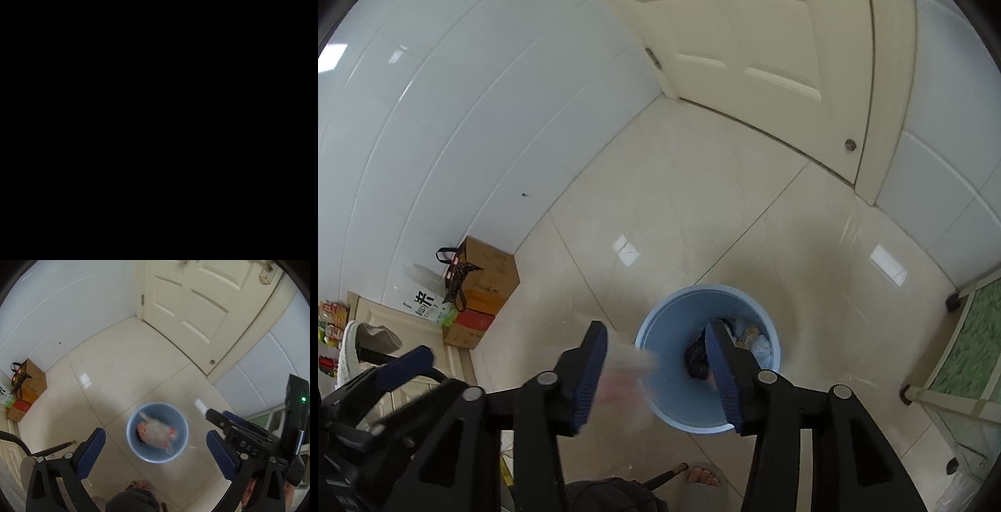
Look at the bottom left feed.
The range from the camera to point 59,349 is 589 millimetres.
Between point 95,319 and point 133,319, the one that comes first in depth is point 95,319.
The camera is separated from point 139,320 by 854 millimetres.
